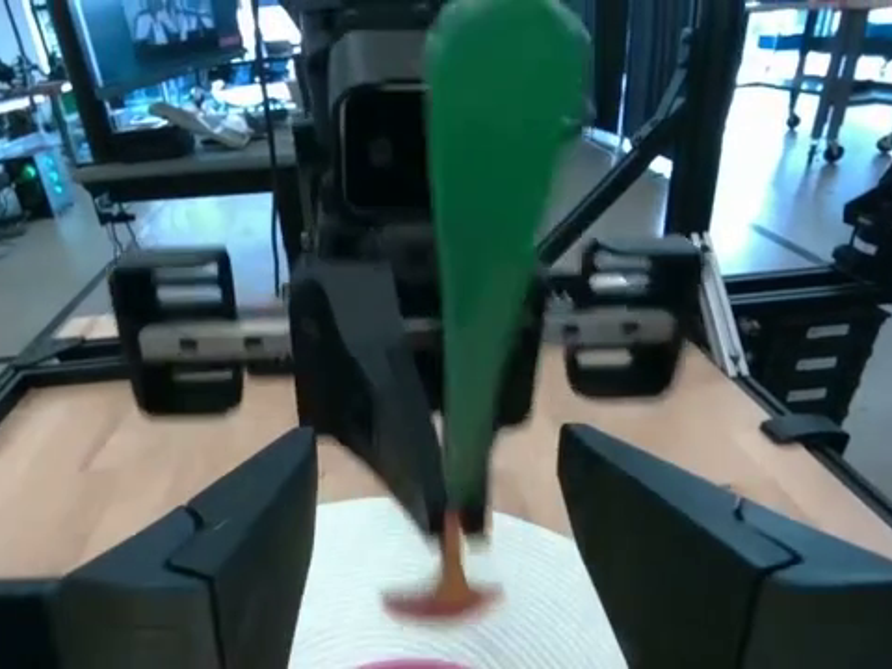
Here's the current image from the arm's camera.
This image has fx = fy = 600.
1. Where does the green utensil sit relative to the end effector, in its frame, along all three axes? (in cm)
0.3 centimeters to the right, 6.2 centimeters up and 3.0 centimeters back.
